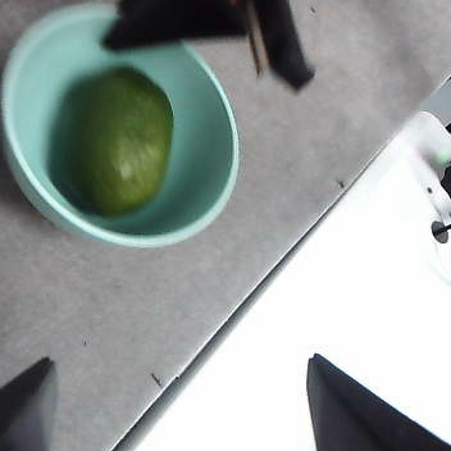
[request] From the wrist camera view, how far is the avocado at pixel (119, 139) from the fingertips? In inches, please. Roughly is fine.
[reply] 8 in.
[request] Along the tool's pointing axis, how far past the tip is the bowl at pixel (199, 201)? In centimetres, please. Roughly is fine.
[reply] That'd be 20 cm.
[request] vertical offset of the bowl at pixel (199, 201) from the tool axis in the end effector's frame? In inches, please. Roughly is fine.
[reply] Go 1 in down.
